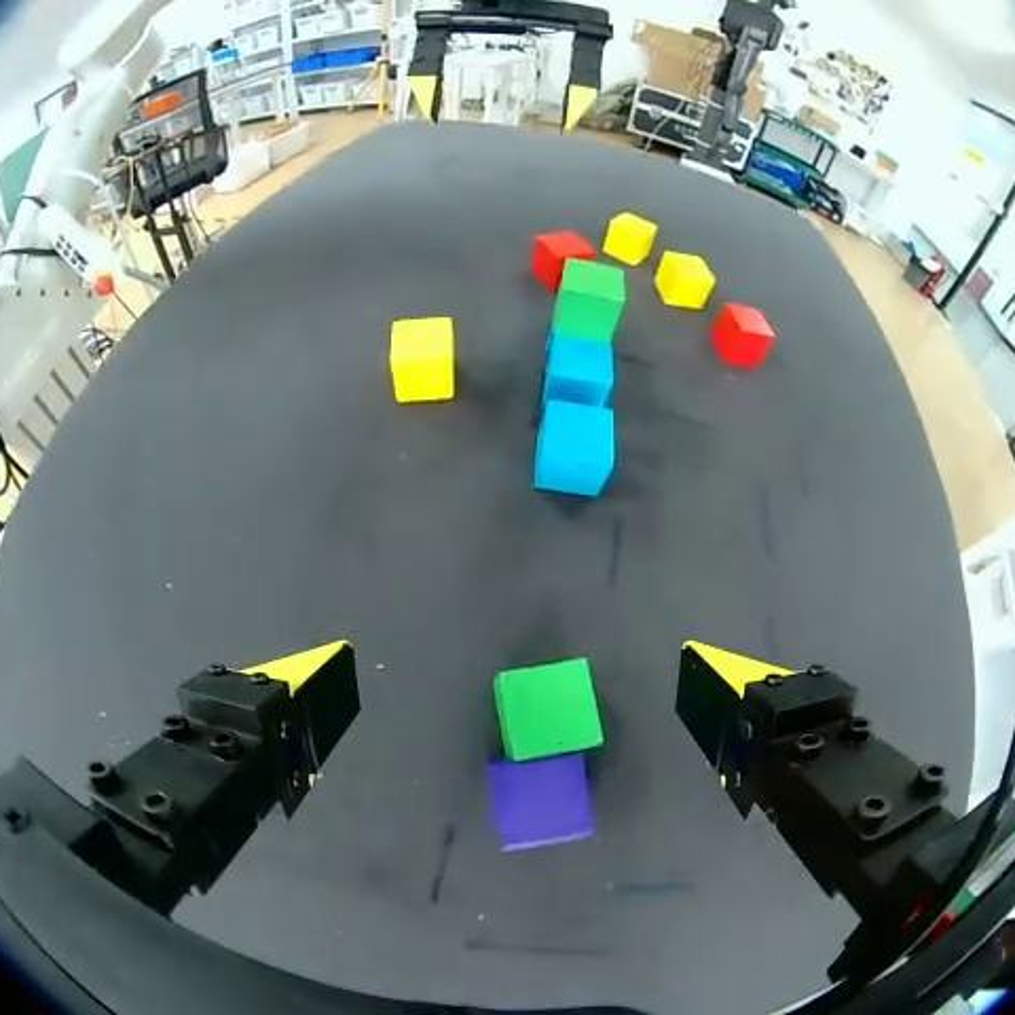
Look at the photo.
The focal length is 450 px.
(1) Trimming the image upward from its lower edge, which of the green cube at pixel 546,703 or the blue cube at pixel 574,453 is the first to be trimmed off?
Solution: the green cube
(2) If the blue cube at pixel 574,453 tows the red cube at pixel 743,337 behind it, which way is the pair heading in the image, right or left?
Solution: left
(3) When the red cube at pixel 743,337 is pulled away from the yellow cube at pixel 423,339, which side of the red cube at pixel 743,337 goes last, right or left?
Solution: left
